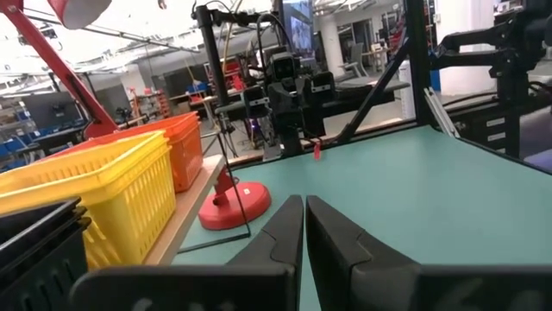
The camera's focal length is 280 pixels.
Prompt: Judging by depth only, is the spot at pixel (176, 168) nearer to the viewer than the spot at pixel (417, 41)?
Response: yes

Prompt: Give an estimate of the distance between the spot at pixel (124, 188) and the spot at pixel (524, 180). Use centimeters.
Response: The distance is about 45.7 centimeters.

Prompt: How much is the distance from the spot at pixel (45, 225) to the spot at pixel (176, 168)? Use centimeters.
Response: Roughly 17.7 centimeters.

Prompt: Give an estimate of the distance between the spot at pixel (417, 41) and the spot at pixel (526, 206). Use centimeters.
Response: They're about 46.8 centimeters apart.

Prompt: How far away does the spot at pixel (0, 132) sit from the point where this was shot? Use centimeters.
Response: It's 310.5 centimeters away.

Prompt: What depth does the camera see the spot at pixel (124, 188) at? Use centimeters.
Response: Estimated at 17.4 centimeters.

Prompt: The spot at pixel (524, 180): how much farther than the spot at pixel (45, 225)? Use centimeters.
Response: My estimate is 24.2 centimeters.

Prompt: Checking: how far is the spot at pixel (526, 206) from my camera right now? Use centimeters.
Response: 31.3 centimeters.

